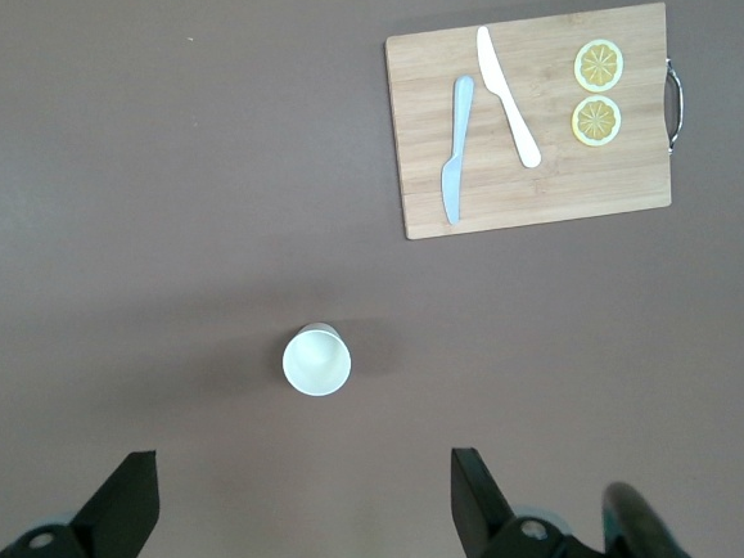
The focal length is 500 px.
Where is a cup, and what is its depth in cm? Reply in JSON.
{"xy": [315, 358], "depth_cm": 57.6}
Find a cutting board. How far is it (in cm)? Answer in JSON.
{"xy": [581, 180], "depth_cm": 61.4}
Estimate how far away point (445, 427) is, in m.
0.66
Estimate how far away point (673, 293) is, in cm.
64.0
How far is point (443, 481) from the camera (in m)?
0.67
